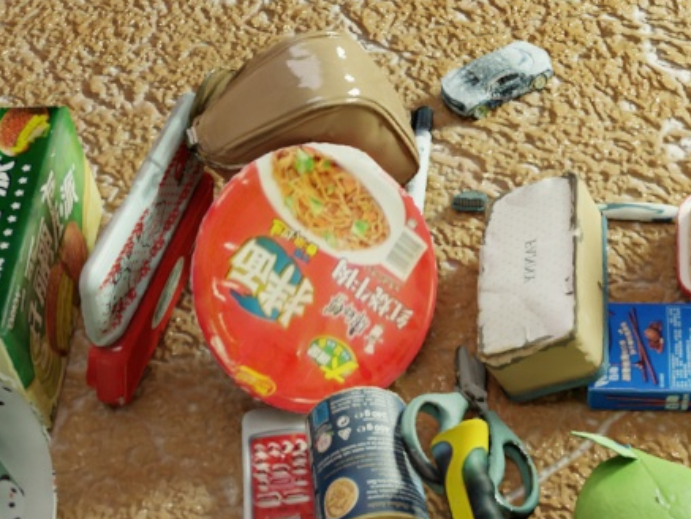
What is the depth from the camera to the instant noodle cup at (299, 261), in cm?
106.2
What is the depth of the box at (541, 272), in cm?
108.3
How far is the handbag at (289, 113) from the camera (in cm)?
111.0
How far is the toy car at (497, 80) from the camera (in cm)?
126.3
